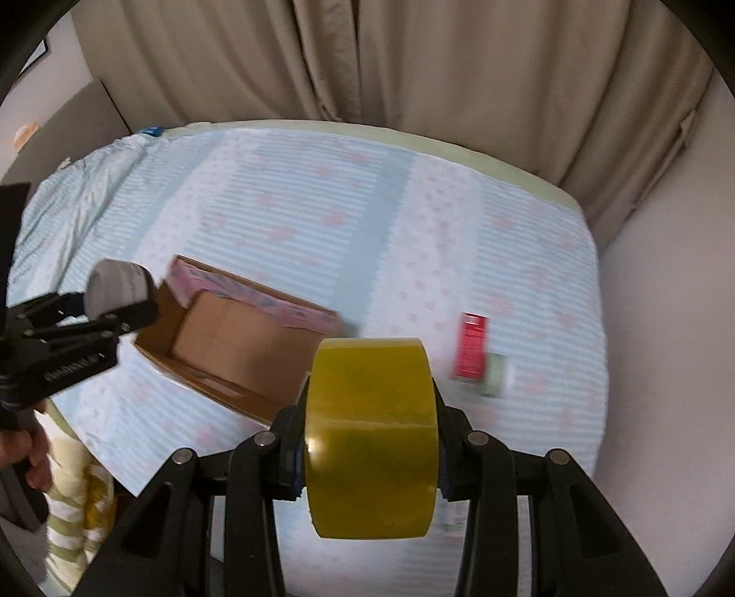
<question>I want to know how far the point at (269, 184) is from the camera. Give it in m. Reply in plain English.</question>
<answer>The distance from the camera to the point at (269, 184) is 0.567 m.</answer>
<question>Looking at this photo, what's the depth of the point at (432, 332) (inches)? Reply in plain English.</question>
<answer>From the lens, the point at (432, 332) is about 17.3 in away.</answer>
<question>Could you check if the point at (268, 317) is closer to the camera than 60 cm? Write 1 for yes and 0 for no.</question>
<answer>1</answer>
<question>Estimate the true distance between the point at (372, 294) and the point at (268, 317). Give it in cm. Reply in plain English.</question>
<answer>The distance of the point at (372, 294) from the point at (268, 317) is about 17.8 cm.</answer>
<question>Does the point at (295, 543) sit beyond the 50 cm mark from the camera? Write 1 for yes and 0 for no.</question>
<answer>0</answer>
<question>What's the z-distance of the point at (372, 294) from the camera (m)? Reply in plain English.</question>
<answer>The camera sees the point at (372, 294) at a depth of 0.465 m.</answer>
